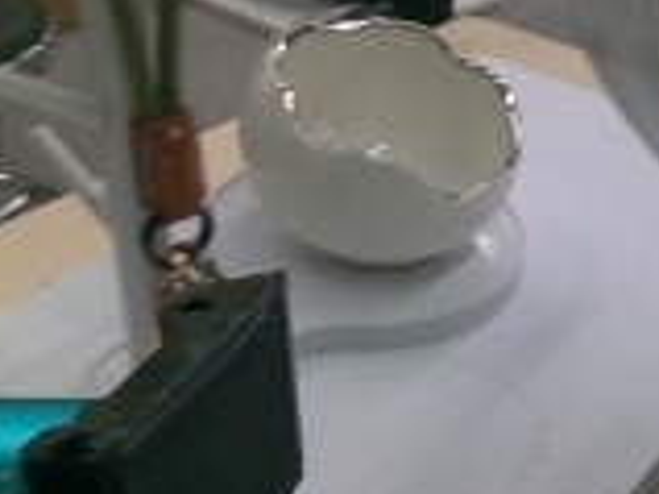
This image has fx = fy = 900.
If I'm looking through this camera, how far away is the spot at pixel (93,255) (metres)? 0.519
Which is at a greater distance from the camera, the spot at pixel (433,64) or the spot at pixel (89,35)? spot at pixel (433,64)
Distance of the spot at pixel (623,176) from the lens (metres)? 0.564
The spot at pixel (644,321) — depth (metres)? 0.440
